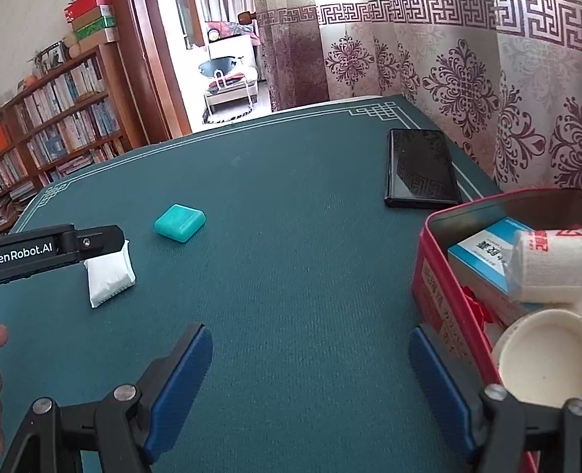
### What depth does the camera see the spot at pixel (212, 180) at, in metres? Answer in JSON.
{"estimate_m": 0.400}

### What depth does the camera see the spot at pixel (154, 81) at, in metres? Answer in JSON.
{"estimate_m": 1.577}

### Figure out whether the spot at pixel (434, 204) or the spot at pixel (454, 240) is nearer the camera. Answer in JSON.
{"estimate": "spot at pixel (454, 240)"}

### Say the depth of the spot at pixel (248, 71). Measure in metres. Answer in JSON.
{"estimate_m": 3.521}

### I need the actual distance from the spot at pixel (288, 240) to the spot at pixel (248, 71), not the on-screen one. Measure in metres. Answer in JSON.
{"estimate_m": 3.862}

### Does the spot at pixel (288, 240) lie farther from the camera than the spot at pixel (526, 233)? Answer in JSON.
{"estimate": true}

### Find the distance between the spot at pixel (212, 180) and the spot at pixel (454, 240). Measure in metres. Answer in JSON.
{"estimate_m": 0.301}

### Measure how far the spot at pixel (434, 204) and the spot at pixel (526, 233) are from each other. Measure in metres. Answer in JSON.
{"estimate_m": 0.161}

